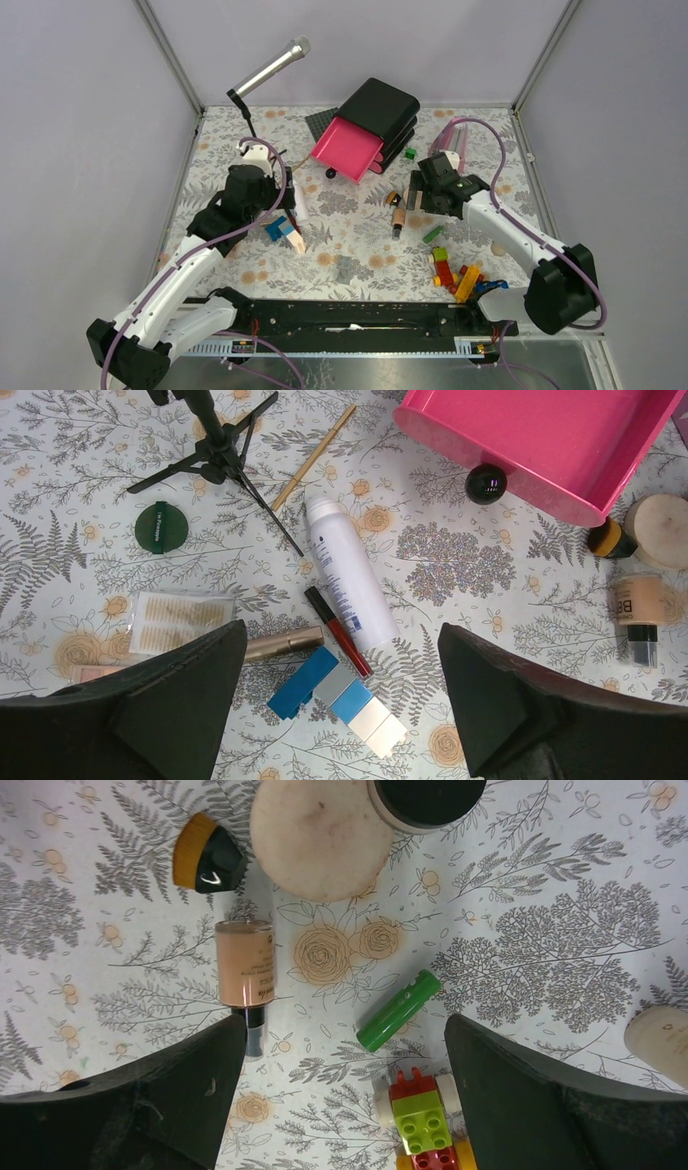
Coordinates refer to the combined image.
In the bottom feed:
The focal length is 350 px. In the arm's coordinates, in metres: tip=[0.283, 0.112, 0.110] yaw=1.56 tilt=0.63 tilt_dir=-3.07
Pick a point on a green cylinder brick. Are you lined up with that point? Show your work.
Green cylinder brick: pixel (399, 1010)
Going straight down, the gripper lands at: (356, 968)
Error right in the image: about 0.030 m
Error up in the image: about -0.026 m
Image right, in the arm's axes = (cos(yaw), sin(yaw)) = (cos(1.56), sin(1.56)) = (0.011, 1.000)
Image up, in the arm's axes = (-sin(yaw), cos(yaw)) = (-1.000, 0.011)
Move = error right * image right + error up * image up = 0.030 * (0.011, 1.000) + (-0.026) * (-1.000, 0.011) = (0.026, 0.030) m
Goal = tip + move = (0.283, 0.112) + (0.026, 0.030) = (0.309, 0.142) m
Distance to move = sqrt(0.026^2 + 0.030^2) = 0.040 m
Lined up (within 0.02 m)? 0.040 >= 0.02, so no
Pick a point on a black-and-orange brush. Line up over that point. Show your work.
Black-and-orange brush: pixel (209, 861)
Going straight down, the gripper lands at: (356, 968)
Error right in the image: about -0.087 m
Error up in the image: about 0.071 m
Image right, in the arm's axes = (cos(yaw), sin(yaw)) = (cos(1.56), sin(1.56)) = (0.011, 1.000)
Image up, in the arm's axes = (-sin(yaw), cos(yaw)) = (-1.000, 0.011)
Move = error right * image right + error up * image up = -0.087 * (0.011, 1.000) + 0.071 * (-1.000, 0.011) = (-0.072, -0.086) m
Goal = tip + move = (0.283, 0.112) + (-0.072, -0.086) = (0.211, 0.026) m
Distance to move = sqrt((-0.072)^2 + (-0.086)^2) = 0.112 m
Already lined up (within 0.02 m)? 0.112 >= 0.02, so no
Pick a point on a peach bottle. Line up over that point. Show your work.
Peach bottle: pixel (246, 961)
Going straight down, the gripper lands at: (356, 968)
Error right in the image: about -0.066 m
Error up in the image: about 0.011 m
Image right, in the arm's axes = (cos(yaw), sin(yaw)) = (cos(1.56), sin(1.56)) = (0.011, 1.000)
Image up, in the arm's axes = (-sin(yaw), cos(yaw)) = (-1.000, 0.011)
Move = error right * image right + error up * image up = -0.066 * (0.011, 1.000) + 0.011 * (-1.000, 0.011) = (-0.012, -0.066) m
Goal = tip + move = (0.283, 0.112) + (-0.012, -0.066) = (0.271, 0.046) m
Distance to move = sqrt((-0.012)^2 + (-0.066)^2) = 0.067 m
Already lined up (within 0.02 m)? 0.067 >= 0.02, so no
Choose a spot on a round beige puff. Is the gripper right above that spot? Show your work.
Round beige puff: pixel (320, 837)
Going straight down, the gripper lands at: (356, 968)
Error right in the image: about -0.021 m
Error up in the image: about 0.085 m
Image right, in the arm's axes = (cos(yaw), sin(yaw)) = (cos(1.56), sin(1.56)) = (0.011, 1.000)
Image up, in the arm's axes = (-sin(yaw), cos(yaw)) = (-1.000, 0.011)
Move = error right * image right + error up * image up = -0.021 * (0.011, 1.000) + 0.085 * (-1.000, 0.011) = (-0.085, -0.020) m
Goal = tip + move = (0.283, 0.112) + (-0.085, -0.020) = (0.198, 0.092) m
Distance to move = sqrt((-0.085)^2 + (-0.020)^2) = 0.087 m
Lined up (within 0.02 m)? 0.087 >= 0.02, so no
